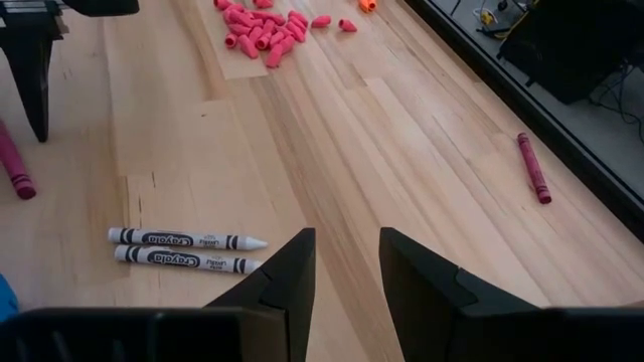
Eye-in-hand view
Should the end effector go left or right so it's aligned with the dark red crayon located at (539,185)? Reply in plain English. Right.
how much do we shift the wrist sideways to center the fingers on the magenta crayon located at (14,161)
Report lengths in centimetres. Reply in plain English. 21 cm left to line up with the magenta crayon located at (14,161).
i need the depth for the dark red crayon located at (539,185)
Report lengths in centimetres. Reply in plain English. Its depth is about 29 cm.
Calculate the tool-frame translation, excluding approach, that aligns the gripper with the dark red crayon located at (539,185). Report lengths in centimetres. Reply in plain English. The alignment correction needed for the dark red crayon located at (539,185) in gripper coordinates is 19 cm right and 5 cm down.
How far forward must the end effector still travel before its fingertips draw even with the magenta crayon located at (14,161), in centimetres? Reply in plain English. 10 cm or so.
